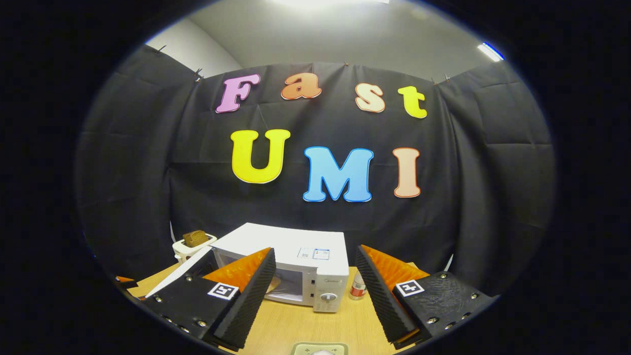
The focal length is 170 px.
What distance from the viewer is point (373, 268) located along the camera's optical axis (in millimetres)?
96

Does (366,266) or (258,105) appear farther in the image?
(258,105)

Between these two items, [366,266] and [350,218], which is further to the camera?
[350,218]

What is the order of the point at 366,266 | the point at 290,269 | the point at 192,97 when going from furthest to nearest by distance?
the point at 192,97
the point at 290,269
the point at 366,266

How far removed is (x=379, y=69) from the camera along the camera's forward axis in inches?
32.15

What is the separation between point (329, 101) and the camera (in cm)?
81.1

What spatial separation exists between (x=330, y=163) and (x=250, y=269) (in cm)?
73.1

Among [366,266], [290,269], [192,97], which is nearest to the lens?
[366,266]

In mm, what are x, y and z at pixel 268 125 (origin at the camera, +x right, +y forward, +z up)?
(-250, 809, 318)

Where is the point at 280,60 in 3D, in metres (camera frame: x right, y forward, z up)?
(-0.246, 0.872, 0.976)

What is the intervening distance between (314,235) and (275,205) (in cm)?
31.3

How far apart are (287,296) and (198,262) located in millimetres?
308

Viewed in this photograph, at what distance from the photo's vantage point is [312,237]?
1.810 ft

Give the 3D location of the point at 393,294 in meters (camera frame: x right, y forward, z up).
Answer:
(0.046, 0.062, -0.076)

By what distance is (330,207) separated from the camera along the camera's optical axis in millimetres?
793

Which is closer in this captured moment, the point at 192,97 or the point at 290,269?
the point at 290,269

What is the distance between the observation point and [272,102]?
32.02 inches

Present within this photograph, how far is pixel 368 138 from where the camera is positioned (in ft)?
2.634

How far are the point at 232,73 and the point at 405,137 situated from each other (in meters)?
1.280

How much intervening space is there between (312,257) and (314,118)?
28.88 inches

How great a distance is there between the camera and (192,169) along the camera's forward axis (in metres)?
0.740

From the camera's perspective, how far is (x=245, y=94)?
2.681 ft

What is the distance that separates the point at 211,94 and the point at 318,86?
0.728 metres
